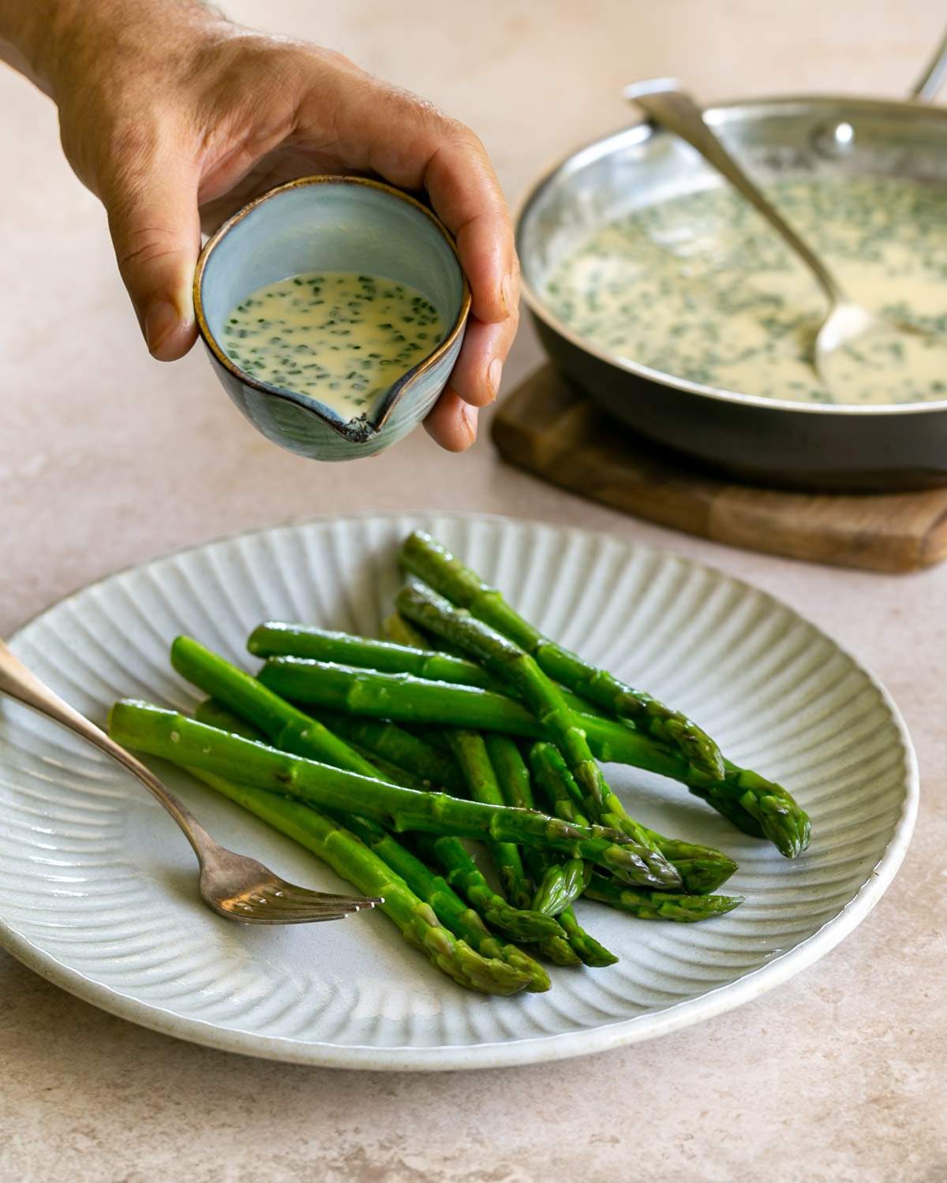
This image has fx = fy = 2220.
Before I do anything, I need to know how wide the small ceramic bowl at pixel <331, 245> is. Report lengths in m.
Around 0.078 m, I'd say.
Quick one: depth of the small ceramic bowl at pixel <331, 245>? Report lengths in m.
Depth: 0.625 m.
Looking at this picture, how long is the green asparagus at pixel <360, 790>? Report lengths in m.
Somewhere around 0.150 m.
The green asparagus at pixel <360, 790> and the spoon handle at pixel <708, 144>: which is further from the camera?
The spoon handle sits farther back.
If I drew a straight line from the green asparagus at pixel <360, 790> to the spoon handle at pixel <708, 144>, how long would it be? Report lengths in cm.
Straight line: 37.0 cm.
